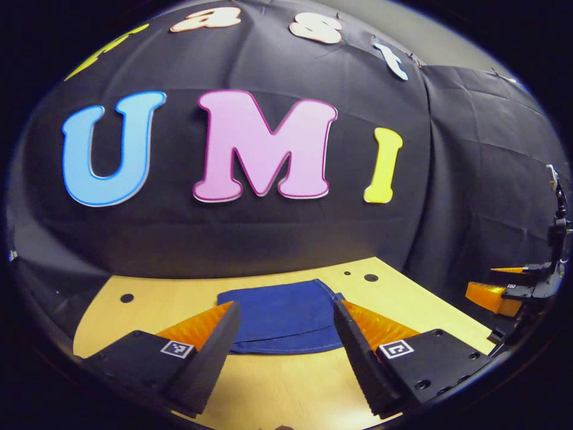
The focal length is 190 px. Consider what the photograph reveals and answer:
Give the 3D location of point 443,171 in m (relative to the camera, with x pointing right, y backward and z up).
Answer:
(0.761, -0.669, 0.247)

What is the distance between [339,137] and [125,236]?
26.22 inches

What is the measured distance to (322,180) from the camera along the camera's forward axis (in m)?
0.498

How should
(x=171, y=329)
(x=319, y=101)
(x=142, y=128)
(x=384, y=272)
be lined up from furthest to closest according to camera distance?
1. (x=384, y=272)
2. (x=319, y=101)
3. (x=142, y=128)
4. (x=171, y=329)

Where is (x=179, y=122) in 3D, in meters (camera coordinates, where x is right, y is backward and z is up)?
(-0.236, -0.329, 0.233)

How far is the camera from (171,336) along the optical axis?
0.235 feet

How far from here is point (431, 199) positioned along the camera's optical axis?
2.363 ft

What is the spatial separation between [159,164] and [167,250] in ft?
0.842

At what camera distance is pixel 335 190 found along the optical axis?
52.9cm

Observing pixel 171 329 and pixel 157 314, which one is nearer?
pixel 171 329

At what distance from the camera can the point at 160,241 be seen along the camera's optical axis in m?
0.417

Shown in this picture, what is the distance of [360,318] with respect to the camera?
0.103 meters

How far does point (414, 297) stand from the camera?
493 mm

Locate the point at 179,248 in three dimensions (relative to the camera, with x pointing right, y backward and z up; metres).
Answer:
(-0.285, -0.447, -0.101)

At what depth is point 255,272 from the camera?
55.8 centimetres

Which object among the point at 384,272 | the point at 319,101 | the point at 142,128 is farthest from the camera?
the point at 384,272

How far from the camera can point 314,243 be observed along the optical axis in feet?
1.899

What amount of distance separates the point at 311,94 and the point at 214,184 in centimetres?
36.7

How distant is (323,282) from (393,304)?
0.251 meters

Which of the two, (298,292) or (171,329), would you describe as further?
(298,292)

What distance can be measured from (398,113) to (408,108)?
0.108m

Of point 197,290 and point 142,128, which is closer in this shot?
point 142,128

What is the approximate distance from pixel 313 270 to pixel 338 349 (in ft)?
1.137
